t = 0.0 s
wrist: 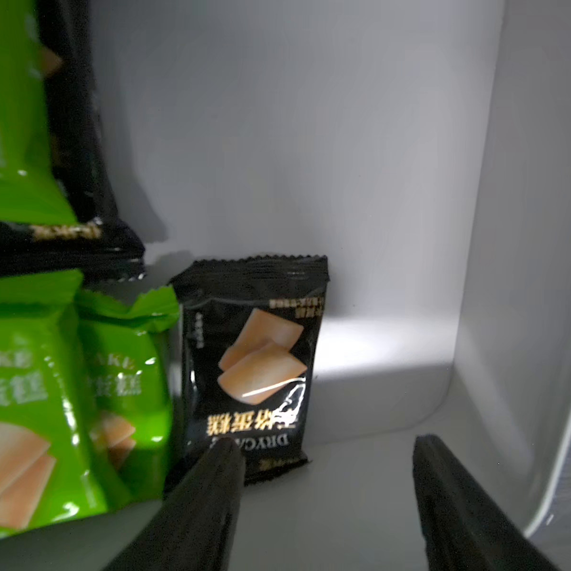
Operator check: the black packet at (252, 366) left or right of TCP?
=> Left.
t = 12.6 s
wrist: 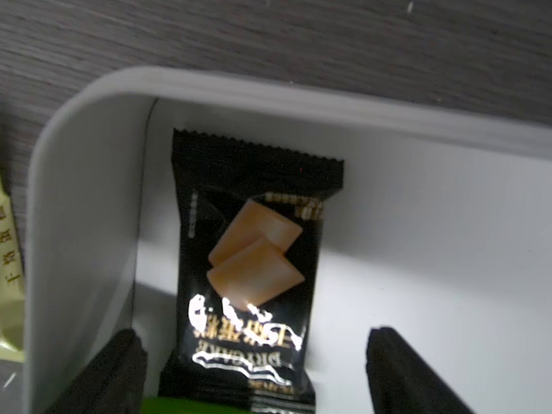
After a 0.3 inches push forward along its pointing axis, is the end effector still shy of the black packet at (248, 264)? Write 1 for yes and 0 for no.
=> 1
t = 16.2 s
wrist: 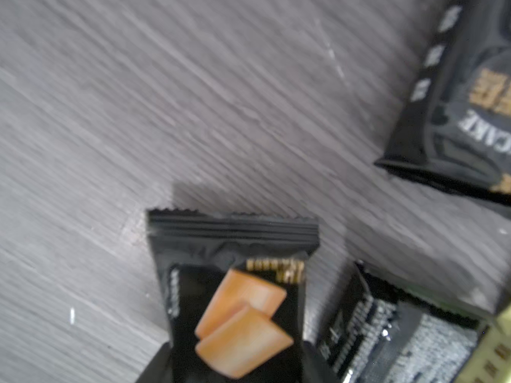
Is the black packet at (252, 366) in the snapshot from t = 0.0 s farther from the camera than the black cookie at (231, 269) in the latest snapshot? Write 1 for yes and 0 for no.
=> 1
